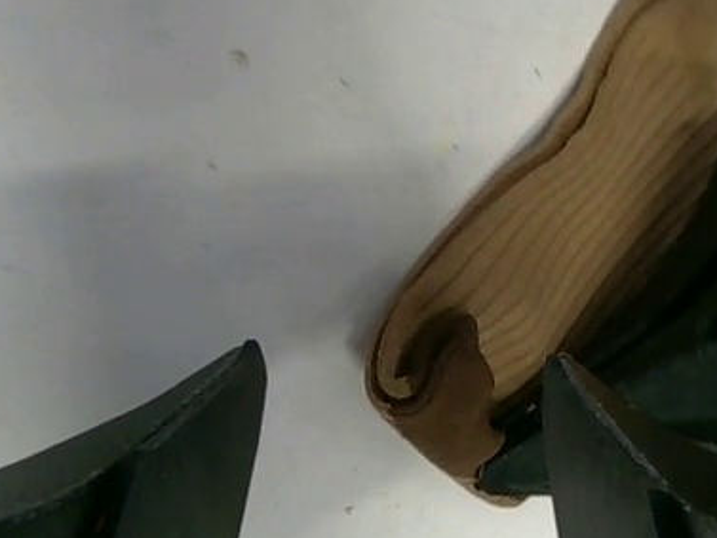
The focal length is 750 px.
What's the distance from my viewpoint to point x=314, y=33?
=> approx. 16.1 cm
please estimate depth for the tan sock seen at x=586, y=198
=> approx. 21.2 cm
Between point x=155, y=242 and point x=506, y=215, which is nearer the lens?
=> point x=155, y=242
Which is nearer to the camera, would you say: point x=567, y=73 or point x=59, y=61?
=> point x=59, y=61
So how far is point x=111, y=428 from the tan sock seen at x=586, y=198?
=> approx. 15.3 cm
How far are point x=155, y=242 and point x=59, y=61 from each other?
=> approx. 3.9 cm
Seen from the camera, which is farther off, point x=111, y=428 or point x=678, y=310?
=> point x=678, y=310
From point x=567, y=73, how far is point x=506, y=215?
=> approx. 4.3 cm
